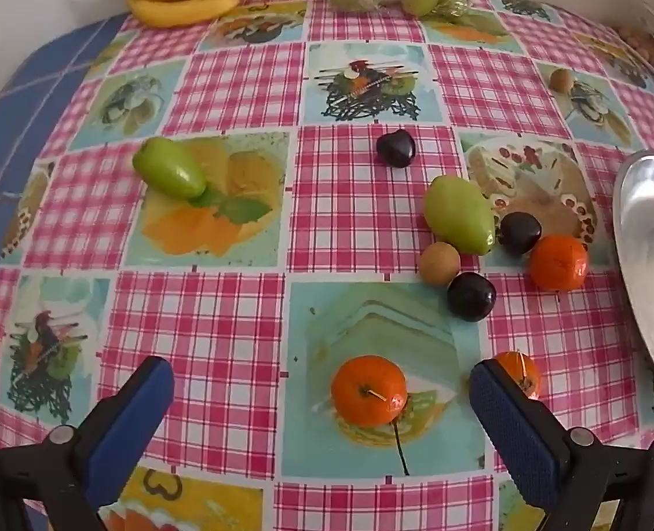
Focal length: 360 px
Question: How much is the distance from the surface at [478, 117] to the surface at [81, 84] in mm?
Answer: The 3D distance between the surface at [478, 117] and the surface at [81, 84] comes to 455 mm.

Question: Of the surface at [177, 428] and the surface at [544, 214], which sits deeper in the scene?
Answer: Of the surface at [177, 428] and the surface at [544, 214], the more remote from the camera is the surface at [544, 214].

Question: The surface at [478, 117] closer than the surface at [81, 84]? Yes or no?
Answer: yes

Question: Give the depth of the surface at [312, 474] relative to the camera. Measure in mm.
Answer: The surface at [312, 474] has a depth from the camera of 169 mm.

